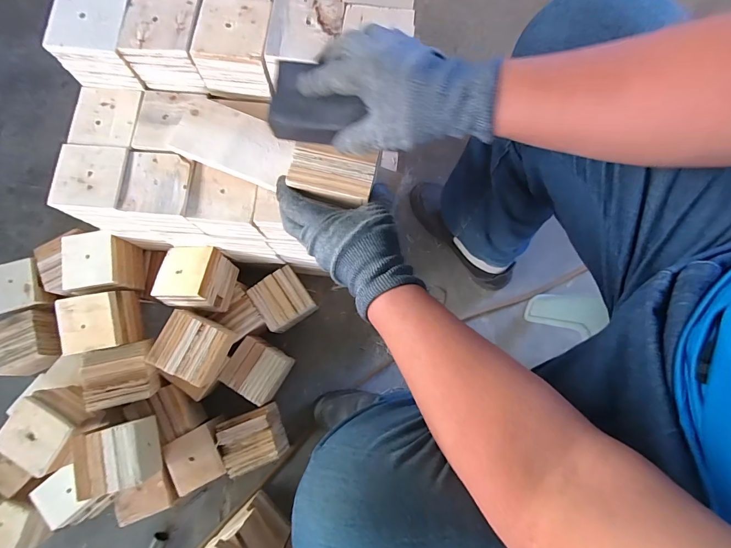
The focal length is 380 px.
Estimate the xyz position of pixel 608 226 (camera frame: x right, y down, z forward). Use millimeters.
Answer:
(255, -50, 393)

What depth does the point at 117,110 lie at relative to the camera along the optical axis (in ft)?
1.755

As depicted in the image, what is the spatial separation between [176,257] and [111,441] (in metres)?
0.302

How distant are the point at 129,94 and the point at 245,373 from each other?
47.4 centimetres

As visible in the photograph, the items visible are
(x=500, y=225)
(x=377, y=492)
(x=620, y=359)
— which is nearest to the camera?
(x=377, y=492)

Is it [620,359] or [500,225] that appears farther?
[500,225]

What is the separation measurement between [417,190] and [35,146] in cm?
87.5

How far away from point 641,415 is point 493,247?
0.384 m

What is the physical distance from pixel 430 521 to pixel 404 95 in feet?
1.072

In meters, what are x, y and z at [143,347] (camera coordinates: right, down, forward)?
(-0.371, 0.124, 0.628)

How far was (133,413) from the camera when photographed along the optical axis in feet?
2.210

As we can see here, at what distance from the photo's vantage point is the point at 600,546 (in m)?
0.182

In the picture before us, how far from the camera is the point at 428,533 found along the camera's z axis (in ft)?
0.820

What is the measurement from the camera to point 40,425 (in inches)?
22.90

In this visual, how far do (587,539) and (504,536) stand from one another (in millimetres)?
61

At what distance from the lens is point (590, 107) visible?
0.287 metres

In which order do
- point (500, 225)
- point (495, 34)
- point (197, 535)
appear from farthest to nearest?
point (495, 34) > point (197, 535) > point (500, 225)

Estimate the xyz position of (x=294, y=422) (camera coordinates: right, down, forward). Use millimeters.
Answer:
(-141, 295, 744)

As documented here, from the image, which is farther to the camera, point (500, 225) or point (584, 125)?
point (500, 225)

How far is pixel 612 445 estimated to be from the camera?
0.764 feet

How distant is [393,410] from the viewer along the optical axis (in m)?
0.353

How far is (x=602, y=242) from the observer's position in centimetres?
40.7
